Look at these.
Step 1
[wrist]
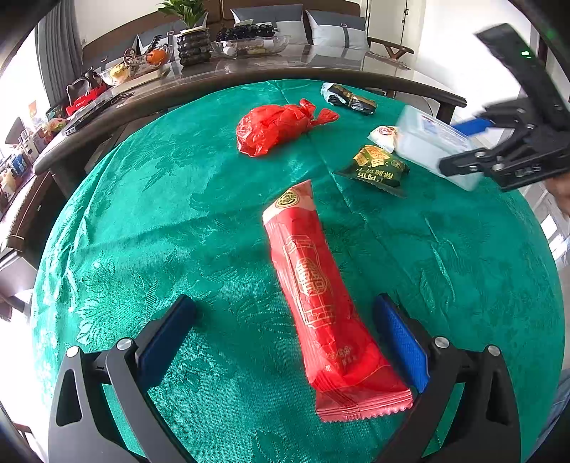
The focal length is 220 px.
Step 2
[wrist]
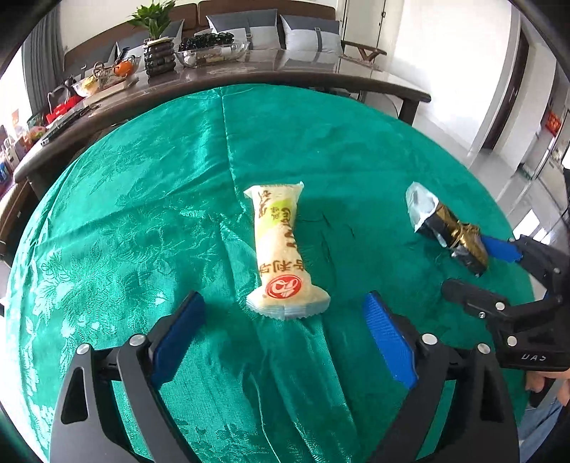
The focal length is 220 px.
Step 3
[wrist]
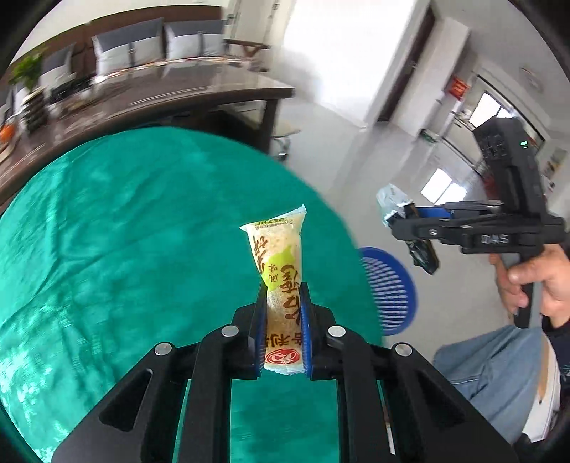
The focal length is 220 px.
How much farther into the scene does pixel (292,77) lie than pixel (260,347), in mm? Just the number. 2081
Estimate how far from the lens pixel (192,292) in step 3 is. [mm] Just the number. 188
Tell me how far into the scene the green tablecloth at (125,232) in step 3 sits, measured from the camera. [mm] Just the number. 204
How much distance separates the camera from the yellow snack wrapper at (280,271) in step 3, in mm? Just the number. 108
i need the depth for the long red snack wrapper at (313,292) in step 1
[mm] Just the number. 89
